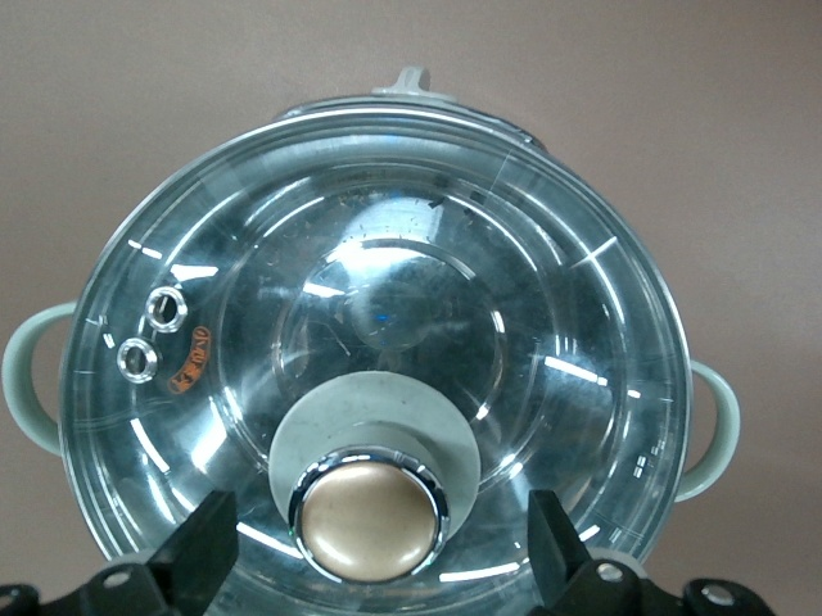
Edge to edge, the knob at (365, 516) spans 69 mm.
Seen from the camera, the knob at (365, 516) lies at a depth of 140 mm.
